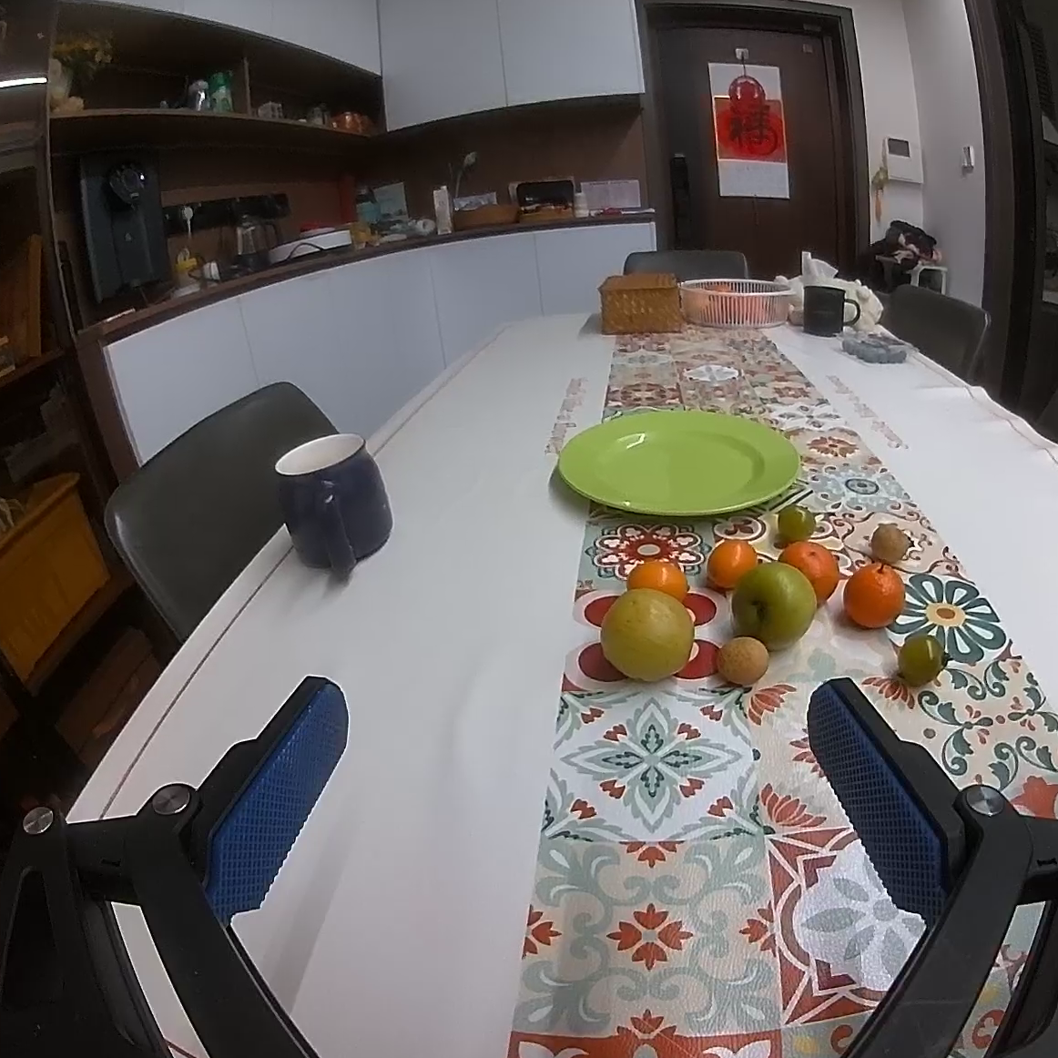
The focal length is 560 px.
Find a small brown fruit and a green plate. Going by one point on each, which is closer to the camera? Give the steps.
Small brown fruit: at (743, 662), depth ≈ 28.0 cm
Green plate: at (656, 461), depth ≈ 53.1 cm
Compare the depths: 28.0 < 53.1
Closer to the camera: small brown fruit
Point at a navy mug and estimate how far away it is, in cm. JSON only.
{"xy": [333, 493], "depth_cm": 38.9}
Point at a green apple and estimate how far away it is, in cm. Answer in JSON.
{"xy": [773, 605], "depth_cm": 28.9}
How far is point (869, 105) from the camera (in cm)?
169.3
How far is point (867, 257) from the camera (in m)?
2.060
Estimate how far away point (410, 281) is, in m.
1.847
